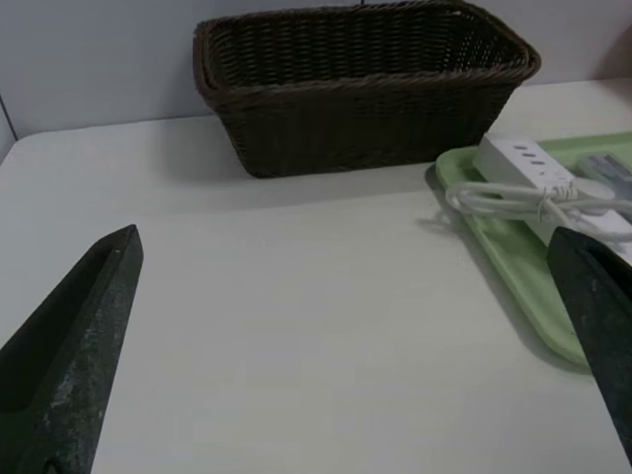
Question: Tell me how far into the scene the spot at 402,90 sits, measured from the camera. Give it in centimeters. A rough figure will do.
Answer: 44 cm

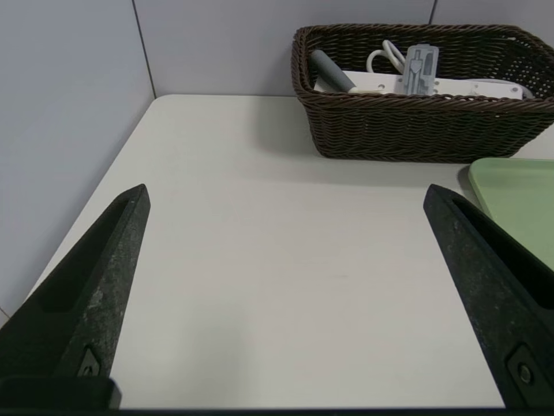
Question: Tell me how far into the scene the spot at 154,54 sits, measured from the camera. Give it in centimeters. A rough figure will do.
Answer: 55 cm

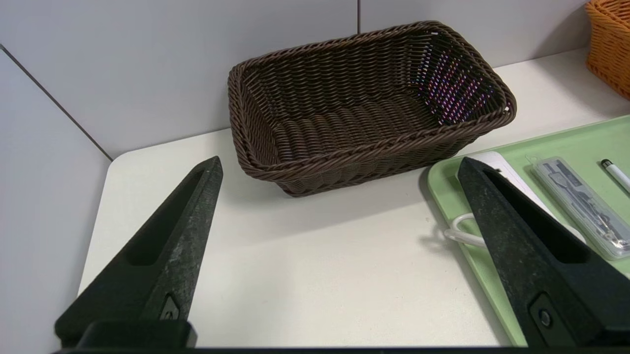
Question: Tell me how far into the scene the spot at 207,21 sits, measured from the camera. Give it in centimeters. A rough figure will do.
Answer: 37 cm

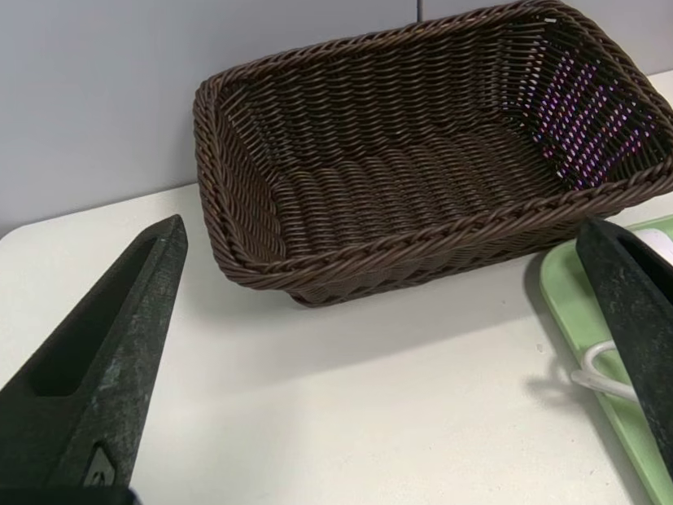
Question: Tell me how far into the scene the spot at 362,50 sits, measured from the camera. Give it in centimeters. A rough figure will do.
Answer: 39 cm

